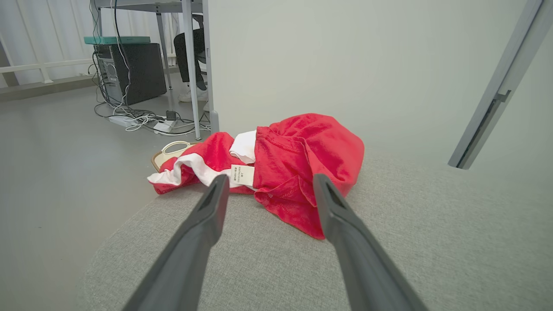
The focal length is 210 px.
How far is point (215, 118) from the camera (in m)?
0.999
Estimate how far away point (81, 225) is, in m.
0.719
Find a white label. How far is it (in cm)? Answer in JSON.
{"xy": [240, 171], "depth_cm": 27.7}
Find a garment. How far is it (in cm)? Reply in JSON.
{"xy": [308, 152], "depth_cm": 25.1}
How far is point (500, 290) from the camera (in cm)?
19.0
